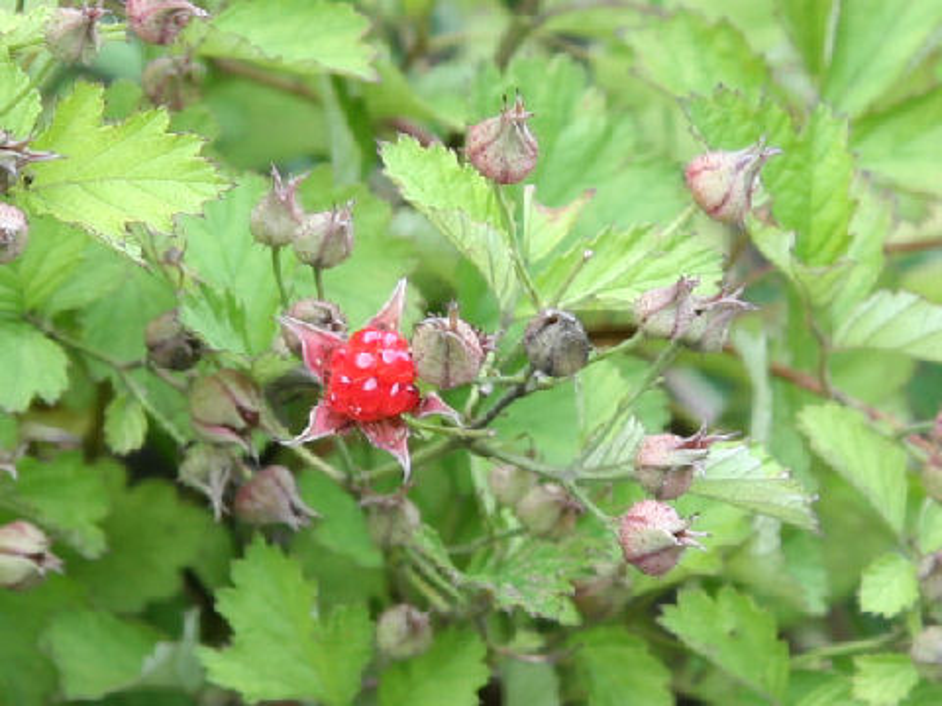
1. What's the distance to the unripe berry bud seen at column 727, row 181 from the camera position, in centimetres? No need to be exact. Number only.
28
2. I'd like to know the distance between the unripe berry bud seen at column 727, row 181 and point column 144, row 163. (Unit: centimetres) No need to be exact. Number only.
8
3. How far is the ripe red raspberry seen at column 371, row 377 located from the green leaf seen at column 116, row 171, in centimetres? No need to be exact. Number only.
5
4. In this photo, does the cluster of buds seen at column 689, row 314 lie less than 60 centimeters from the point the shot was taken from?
Yes
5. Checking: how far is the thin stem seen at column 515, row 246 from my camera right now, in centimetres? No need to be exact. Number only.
27
